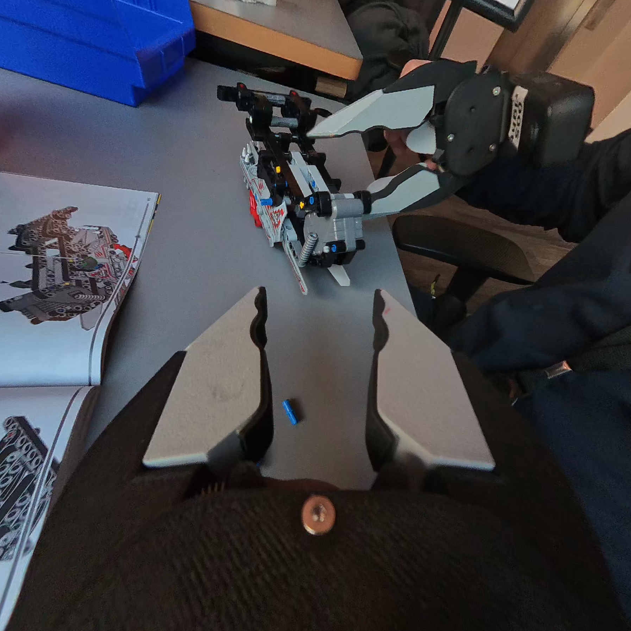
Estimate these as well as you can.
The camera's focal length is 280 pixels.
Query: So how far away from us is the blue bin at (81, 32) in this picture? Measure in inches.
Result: Its depth is about 11.6 in.
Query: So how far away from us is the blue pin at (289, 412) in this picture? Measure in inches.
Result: Its depth is about 7.1 in.
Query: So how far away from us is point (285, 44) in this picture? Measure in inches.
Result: Its depth is about 18.9 in.
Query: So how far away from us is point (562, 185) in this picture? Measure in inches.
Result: Its depth is about 13.5 in.
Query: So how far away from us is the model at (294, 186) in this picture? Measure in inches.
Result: Its depth is about 8.3 in.
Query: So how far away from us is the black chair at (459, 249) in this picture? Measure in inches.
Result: Its depth is about 16.5 in.
